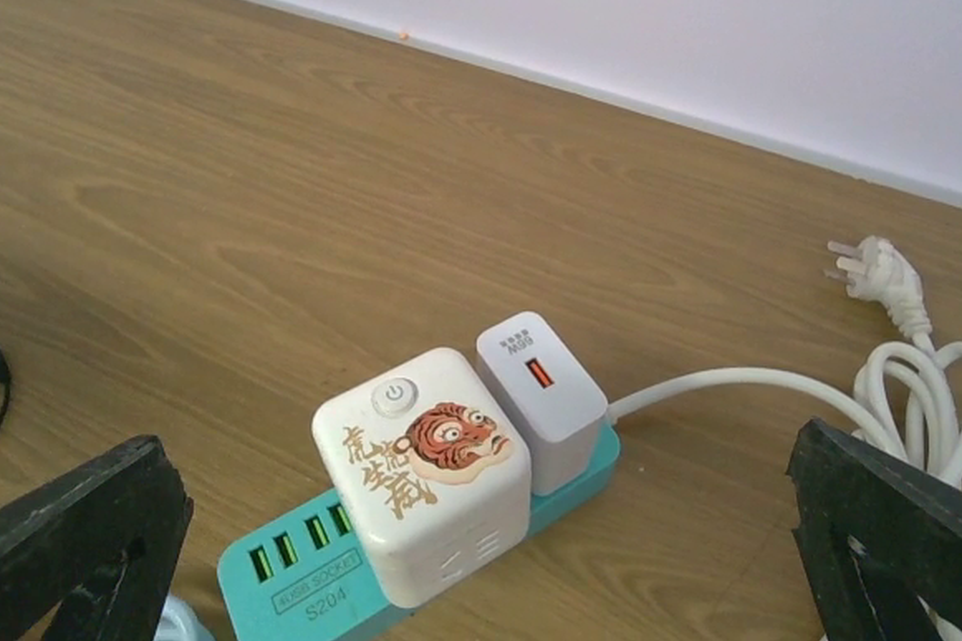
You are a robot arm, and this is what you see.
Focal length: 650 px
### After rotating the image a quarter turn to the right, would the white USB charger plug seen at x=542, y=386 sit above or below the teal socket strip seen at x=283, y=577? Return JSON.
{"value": "below"}

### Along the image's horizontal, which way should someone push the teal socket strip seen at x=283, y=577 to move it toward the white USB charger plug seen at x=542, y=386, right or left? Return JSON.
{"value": "right"}

